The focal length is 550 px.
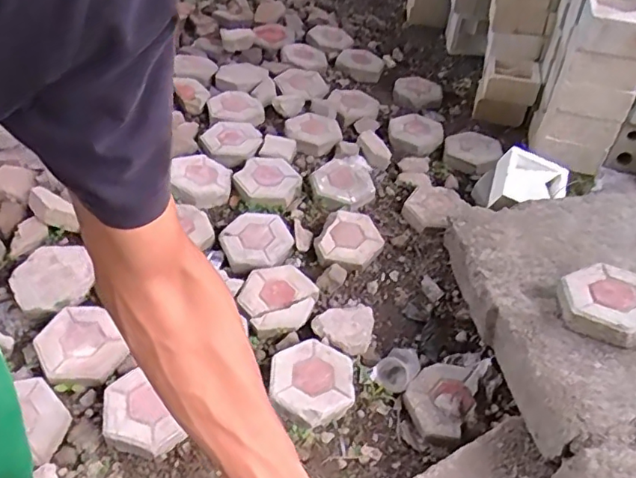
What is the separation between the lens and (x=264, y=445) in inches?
17.27

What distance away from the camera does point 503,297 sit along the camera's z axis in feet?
4.146

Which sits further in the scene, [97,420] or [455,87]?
[455,87]

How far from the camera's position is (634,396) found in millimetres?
1040

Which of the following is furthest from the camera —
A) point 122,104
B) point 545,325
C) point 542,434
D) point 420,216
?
point 420,216

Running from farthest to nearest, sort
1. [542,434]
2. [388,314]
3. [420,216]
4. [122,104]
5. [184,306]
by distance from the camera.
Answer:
1. [420,216]
2. [388,314]
3. [542,434]
4. [184,306]
5. [122,104]

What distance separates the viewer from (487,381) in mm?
1324

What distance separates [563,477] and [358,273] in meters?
0.714

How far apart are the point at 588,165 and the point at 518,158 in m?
0.300

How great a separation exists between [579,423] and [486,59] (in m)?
1.371

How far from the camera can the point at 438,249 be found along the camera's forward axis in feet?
5.140

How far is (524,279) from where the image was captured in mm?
1309

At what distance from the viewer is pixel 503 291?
1280 millimetres

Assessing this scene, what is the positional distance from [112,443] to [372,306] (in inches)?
27.42

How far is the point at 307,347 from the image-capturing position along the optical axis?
1356 millimetres

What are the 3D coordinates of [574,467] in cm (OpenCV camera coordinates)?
(44.5, 39.7, 96.4)

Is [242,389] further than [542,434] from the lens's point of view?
No

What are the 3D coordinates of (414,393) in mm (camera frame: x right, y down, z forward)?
(224, 361, 1295)

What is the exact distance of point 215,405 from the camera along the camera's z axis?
41.6 cm

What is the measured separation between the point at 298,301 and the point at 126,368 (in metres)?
0.443

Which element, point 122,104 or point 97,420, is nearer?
point 122,104

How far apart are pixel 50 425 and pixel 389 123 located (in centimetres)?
139.7

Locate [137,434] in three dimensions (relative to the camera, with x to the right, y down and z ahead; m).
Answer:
(-0.383, 0.415, 1.176)
